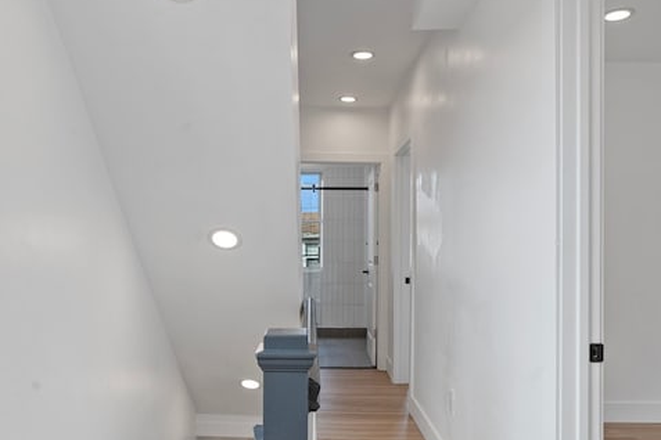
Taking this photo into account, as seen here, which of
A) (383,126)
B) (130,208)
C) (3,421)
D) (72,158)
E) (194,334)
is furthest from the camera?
(383,126)

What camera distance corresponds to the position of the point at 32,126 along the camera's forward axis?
4.96 feet

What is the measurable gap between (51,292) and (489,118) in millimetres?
1830

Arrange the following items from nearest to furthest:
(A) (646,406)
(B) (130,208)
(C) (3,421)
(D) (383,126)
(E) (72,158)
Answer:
1. (C) (3,421)
2. (E) (72,158)
3. (B) (130,208)
4. (A) (646,406)
5. (D) (383,126)

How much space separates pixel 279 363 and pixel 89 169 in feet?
3.69

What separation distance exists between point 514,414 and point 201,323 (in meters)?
1.54

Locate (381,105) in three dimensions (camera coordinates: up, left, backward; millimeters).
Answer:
(1101, -491, -5492)

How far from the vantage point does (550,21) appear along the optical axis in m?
1.81

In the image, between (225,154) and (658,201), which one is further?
(658,201)

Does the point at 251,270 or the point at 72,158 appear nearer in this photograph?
the point at 72,158

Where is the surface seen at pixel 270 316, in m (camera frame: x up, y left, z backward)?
(-0.49, 0.30, -2.79)

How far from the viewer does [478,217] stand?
2.60 metres

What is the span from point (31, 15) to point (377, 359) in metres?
4.62

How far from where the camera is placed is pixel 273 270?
8.40 ft

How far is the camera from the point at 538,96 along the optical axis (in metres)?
1.91

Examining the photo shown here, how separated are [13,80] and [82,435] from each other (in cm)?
114

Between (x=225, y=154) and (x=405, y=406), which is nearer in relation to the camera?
(x=225, y=154)

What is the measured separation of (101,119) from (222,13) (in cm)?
61

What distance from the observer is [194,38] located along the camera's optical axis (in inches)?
70.5

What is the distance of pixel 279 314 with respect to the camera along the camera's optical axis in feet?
9.15

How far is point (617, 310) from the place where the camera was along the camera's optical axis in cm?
382

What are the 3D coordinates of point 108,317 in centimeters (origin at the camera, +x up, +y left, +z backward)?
(-37, 83, -206)

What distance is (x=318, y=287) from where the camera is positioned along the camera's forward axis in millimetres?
7489
